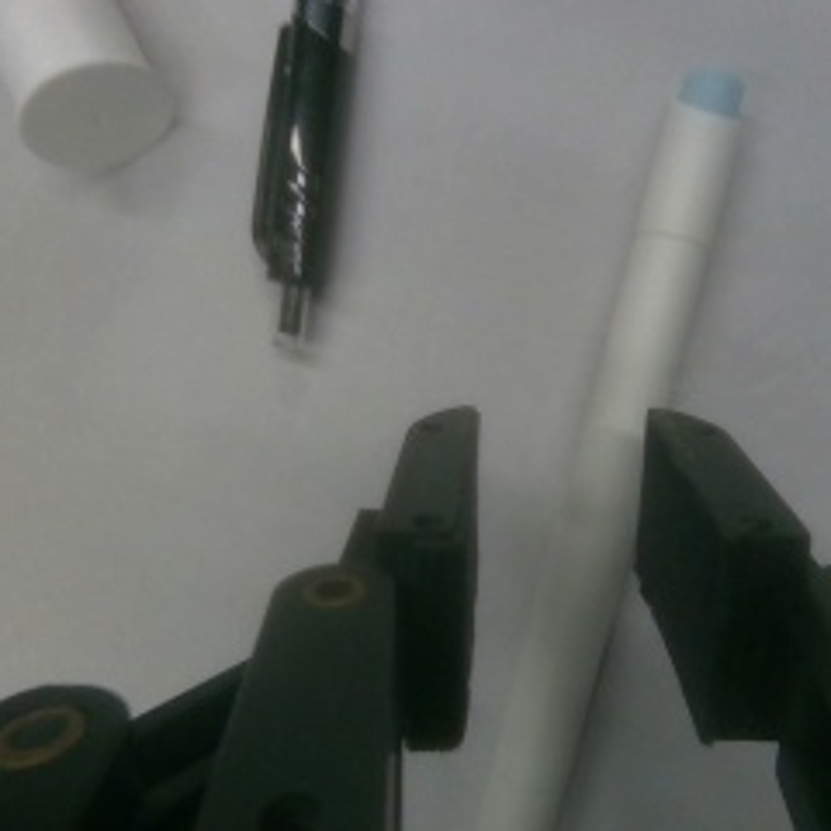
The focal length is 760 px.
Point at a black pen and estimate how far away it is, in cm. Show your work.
Location: (299, 136)
Edges: (262, 166), (334, 175)
Span in the image = √((334 - 262)² + (175 - 166)²) = 73 px
True span ≈ 1.3 cm
Distance from the camera = focal length · true span / span in the image = 760 · 1.3 / 73 = 13.5 cm
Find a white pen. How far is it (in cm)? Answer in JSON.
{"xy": [590, 545], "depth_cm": 10.6}
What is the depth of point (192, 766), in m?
0.060
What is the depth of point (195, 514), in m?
0.145
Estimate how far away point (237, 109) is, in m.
0.146
